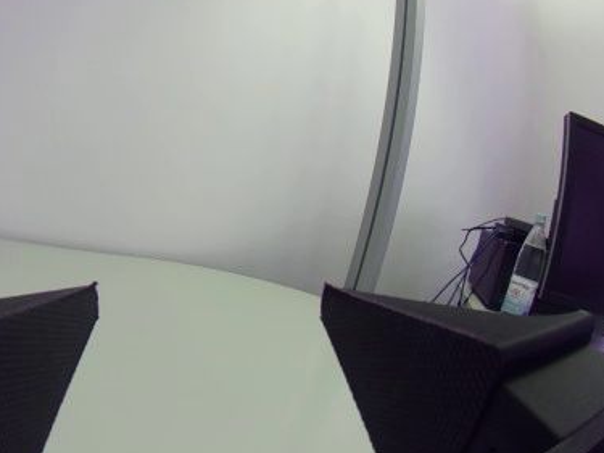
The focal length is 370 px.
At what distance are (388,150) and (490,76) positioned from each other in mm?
925

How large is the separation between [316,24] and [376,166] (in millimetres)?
404

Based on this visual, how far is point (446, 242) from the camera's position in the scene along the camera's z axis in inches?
52.18

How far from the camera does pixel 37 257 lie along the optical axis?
1.858 ft

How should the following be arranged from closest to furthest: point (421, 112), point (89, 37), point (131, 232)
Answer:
1. point (89, 37)
2. point (131, 232)
3. point (421, 112)

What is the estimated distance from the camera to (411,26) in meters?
0.68

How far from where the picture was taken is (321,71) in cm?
87.6

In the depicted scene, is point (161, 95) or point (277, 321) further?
point (161, 95)

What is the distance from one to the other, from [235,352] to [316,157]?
1.899 ft

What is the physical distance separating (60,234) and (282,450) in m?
0.64

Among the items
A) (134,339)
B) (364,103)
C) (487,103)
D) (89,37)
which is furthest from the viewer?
(487,103)

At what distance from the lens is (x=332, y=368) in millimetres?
506

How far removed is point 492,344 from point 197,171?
2.598ft

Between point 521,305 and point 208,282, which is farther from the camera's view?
point 521,305

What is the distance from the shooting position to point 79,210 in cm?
66.9

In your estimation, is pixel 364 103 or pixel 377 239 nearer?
pixel 377 239

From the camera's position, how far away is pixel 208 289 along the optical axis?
68.6 cm

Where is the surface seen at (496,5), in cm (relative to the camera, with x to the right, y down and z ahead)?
(94.1, -92.1, 125.1)

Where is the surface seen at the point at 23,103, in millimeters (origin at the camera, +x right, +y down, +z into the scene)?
(-554, -249, 554)

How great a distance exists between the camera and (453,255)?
4.498 feet

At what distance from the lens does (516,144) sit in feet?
4.85

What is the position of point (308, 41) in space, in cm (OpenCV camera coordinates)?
(3.5, -45.9, 84.0)

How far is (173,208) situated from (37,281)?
1.167ft
